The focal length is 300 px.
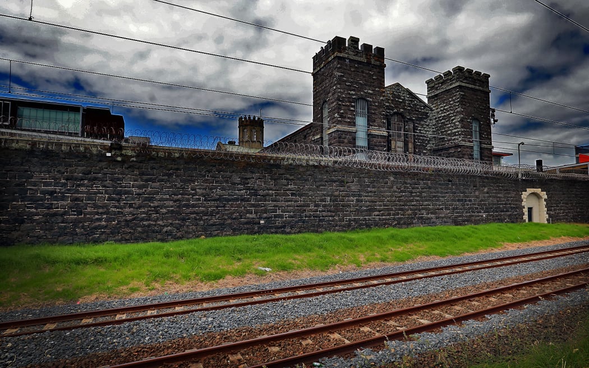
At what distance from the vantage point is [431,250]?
41.5 feet

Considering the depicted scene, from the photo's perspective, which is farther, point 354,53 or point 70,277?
point 354,53

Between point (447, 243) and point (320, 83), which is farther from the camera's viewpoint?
point (320, 83)

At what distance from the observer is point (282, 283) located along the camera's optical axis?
8531mm

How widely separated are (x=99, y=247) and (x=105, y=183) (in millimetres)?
2072

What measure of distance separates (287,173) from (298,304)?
6.69 m

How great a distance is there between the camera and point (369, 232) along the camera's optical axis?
1362 centimetres

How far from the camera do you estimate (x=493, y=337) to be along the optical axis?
5137 mm

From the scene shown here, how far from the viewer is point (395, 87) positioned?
75.8 ft

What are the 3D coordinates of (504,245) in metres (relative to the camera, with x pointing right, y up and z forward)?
(10.29, -3.04, 14.83)

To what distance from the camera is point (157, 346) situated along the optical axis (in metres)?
4.85

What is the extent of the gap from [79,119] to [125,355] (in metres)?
18.7

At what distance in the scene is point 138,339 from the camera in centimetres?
512

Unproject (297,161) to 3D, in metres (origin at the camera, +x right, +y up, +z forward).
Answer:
(0.11, 0.97, 12.88)

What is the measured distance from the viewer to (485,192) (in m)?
18.3

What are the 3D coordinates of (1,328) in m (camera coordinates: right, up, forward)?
(-5.36, -2.64, 5.54)

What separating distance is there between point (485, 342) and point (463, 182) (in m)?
14.2

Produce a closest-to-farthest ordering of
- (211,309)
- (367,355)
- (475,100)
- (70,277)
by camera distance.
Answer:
(367,355) < (211,309) < (70,277) < (475,100)

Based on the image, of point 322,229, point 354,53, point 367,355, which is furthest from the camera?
point 354,53

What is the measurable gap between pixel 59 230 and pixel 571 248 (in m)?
20.8

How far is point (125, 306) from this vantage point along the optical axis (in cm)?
664

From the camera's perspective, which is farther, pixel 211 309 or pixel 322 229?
pixel 322 229

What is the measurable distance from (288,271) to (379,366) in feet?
18.3
